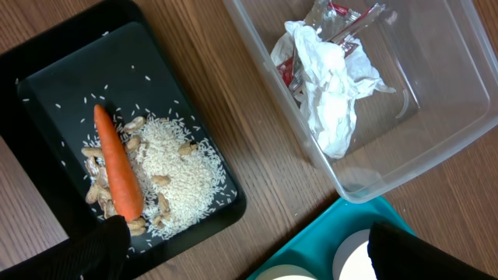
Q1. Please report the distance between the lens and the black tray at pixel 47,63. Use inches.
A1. Roughly 11.3 in.

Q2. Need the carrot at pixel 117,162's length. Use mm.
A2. Roughly 136 mm.

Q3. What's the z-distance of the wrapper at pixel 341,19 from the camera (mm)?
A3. Maybe 289 mm.

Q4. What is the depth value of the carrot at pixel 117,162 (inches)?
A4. Approximately 11.0 in.

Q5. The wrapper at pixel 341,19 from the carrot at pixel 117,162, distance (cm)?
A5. They're about 30.3 cm apart.

